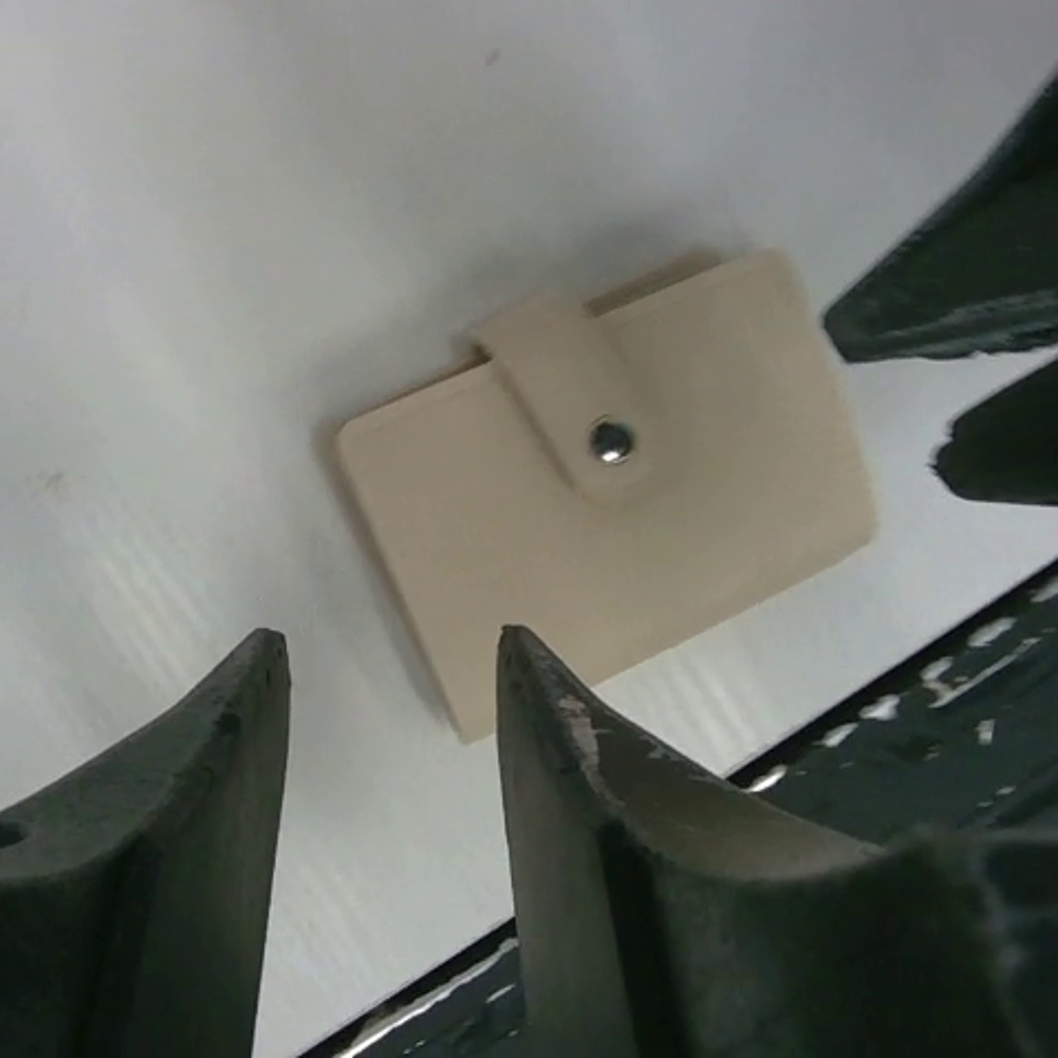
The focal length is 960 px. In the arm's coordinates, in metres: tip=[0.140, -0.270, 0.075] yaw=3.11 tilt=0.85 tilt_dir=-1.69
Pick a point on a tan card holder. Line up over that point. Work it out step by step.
Tan card holder: pixel (611, 486)
Where the gripper would land: (362, 603)
Gap right in the image: about 0.051 m
Gap up in the image: about 0.026 m
Image right, in the arm's axes = (cos(yaw), sin(yaw)) = (cos(3.11), sin(3.11)) = (-1.000, 0.032)
Image up, in the arm's axes = (-sin(yaw), cos(yaw)) = (-0.032, -1.000)
Move = gap right * image right + gap up * image up = 0.051 * (-1.000, 0.032) + 0.026 * (-0.032, -1.000) = (-0.052, -0.024) m
Target = tip + move = (0.140, -0.270) + (-0.052, -0.024) = (0.088, -0.294) m
Distance to move = sqrt((-0.052)^2 + (-0.024)^2) = 0.057 m
Lined up before the move (within 0.02 m)? 0.057 >= 0.02, so no
